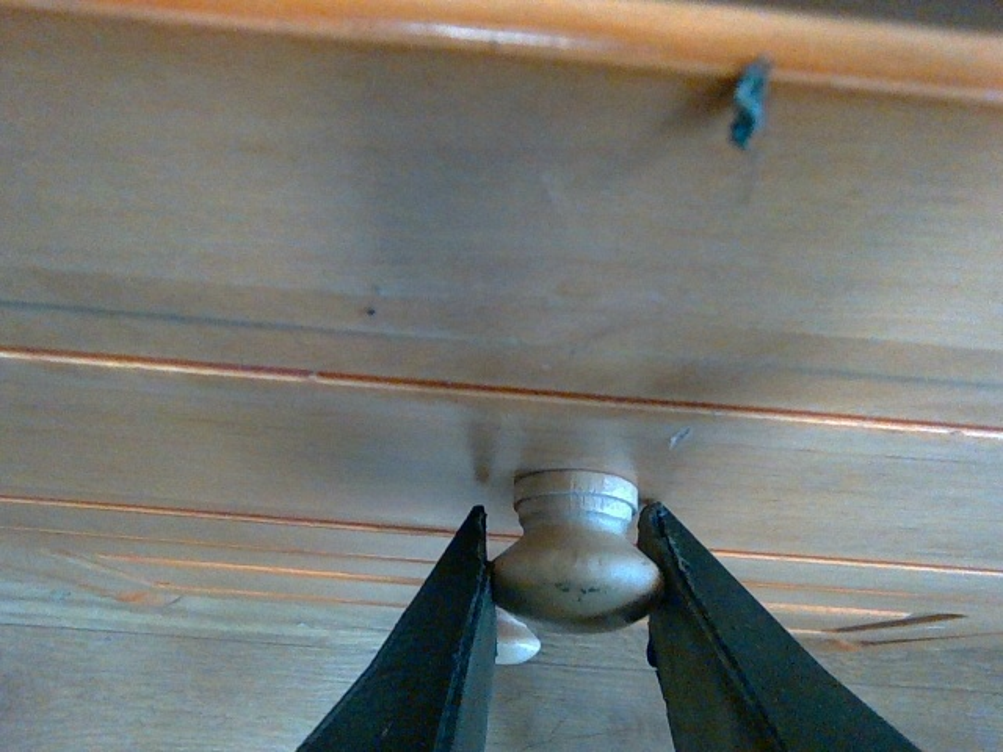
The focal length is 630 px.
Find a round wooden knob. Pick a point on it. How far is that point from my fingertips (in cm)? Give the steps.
Where the fingertips would meet: pixel (551, 523), depth ≈ 10.0 cm
Round wooden knob: pixel (574, 564), depth ≈ 7.7 cm
Forward = object depth − fingertip depth = 7.7 − 10.0 = -2.3 cm
Right of the fingertips ≈ 0.1 cm
Down from the fingertips ≈ 0.0 cm
Total distance = √(forward² + right² + down²) = √((-2.3)² + 0.1² + 0.0²) = 2.3 cm
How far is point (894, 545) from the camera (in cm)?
10.7
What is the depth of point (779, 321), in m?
0.052
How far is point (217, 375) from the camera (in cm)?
6.2
